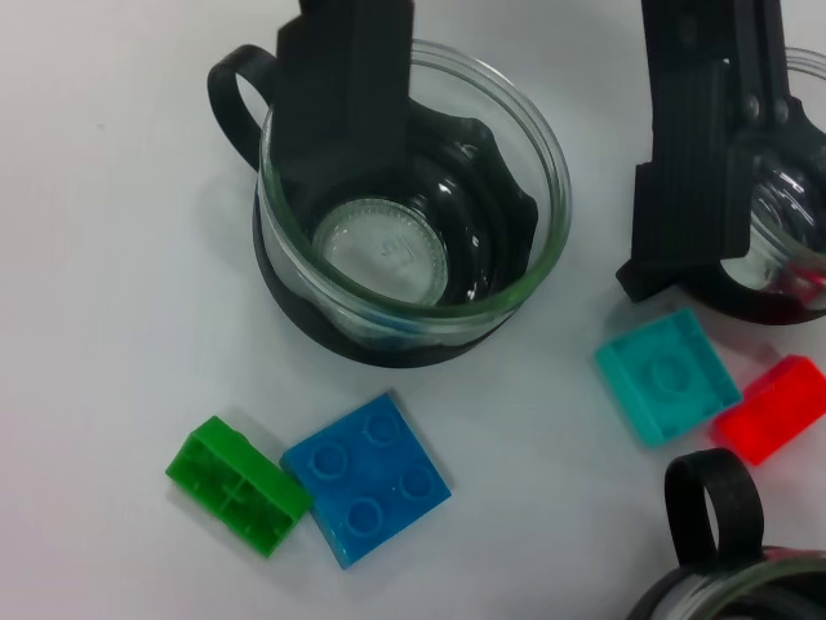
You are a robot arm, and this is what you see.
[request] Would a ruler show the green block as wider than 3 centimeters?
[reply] No.
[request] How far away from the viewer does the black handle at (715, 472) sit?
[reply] 17.9 centimeters.
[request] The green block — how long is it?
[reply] 3.1 centimeters.
